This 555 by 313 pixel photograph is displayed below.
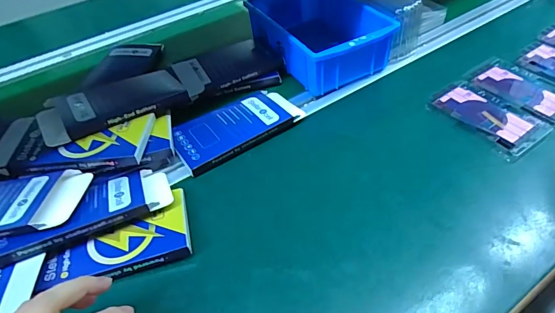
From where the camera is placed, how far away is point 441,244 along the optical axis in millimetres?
334

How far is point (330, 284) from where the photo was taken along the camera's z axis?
312 millimetres

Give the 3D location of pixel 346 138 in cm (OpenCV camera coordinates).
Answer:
(8.1, -2.0, 43.6)

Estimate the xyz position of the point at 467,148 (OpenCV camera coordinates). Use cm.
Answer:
(21.1, -0.8, 40.8)

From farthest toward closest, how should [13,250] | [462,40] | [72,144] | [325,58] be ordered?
1. [462,40]
2. [325,58]
3. [72,144]
4. [13,250]

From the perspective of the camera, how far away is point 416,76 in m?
0.512

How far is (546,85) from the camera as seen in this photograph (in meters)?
0.465

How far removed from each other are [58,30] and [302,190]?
0.917m

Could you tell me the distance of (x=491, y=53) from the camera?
0.535m

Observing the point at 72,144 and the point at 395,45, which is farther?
the point at 395,45

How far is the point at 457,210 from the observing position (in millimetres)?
359

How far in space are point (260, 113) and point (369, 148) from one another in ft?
0.446

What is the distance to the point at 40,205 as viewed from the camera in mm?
339

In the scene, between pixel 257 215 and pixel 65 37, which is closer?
pixel 257 215

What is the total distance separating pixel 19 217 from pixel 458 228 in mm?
395

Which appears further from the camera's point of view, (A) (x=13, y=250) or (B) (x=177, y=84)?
(B) (x=177, y=84)

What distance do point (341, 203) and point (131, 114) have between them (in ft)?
0.811

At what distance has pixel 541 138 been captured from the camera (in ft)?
1.331

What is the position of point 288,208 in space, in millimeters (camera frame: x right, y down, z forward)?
(11, 53, 375)

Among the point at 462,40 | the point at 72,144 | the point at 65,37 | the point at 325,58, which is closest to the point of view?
the point at 72,144

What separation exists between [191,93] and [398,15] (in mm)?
284

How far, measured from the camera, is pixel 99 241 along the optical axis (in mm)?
344

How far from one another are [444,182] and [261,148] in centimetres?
20.4
